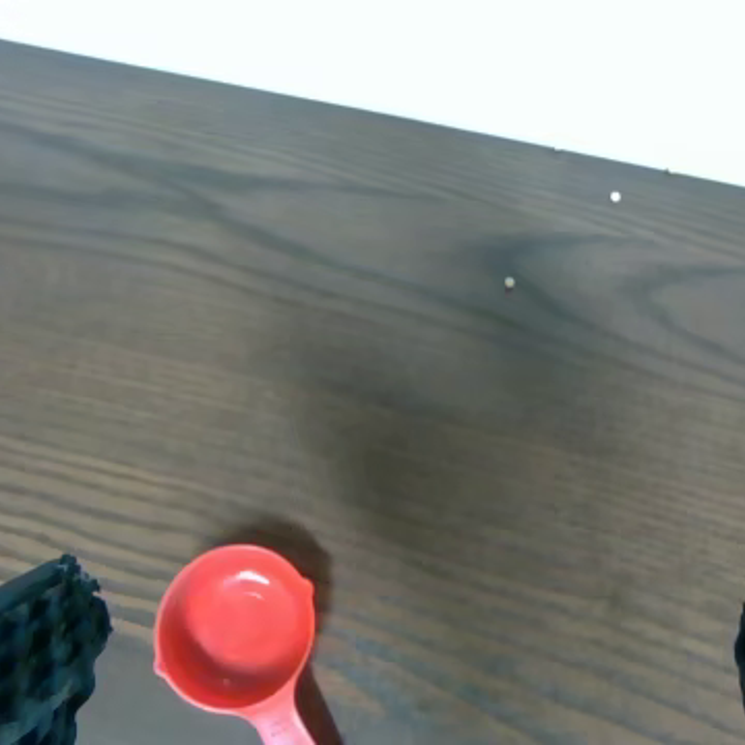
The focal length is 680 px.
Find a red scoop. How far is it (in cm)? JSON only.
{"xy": [236, 619], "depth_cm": 29.2}
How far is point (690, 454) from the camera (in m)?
0.352
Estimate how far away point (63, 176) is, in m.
0.416
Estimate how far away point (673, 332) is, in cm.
38.6
